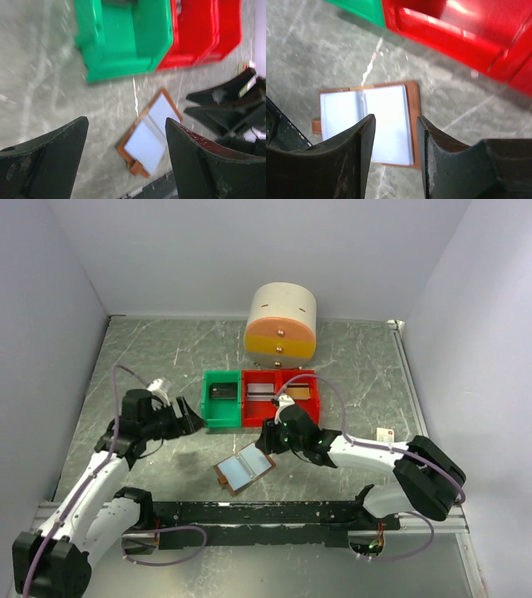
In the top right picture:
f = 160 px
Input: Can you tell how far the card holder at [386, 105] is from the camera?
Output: 0.196 m
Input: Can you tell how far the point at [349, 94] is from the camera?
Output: 0.220 m
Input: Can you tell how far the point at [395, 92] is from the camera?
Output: 0.188 m
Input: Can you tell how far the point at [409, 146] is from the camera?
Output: 0.188 m
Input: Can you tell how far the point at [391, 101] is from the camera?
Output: 0.192 m
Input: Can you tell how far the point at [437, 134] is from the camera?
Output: 0.097 m
